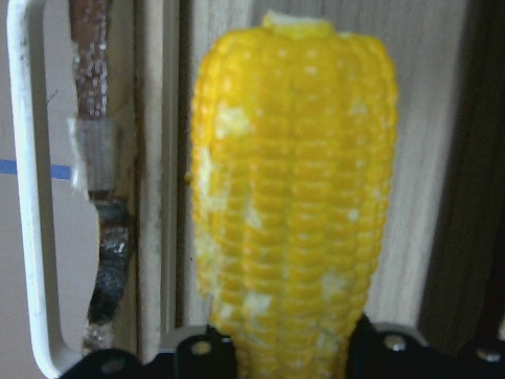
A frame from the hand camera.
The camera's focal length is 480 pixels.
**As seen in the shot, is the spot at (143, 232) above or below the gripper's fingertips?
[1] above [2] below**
1

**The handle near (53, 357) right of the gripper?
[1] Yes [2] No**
2

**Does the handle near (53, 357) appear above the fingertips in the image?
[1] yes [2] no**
2

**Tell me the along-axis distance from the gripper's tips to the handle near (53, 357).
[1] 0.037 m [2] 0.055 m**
1

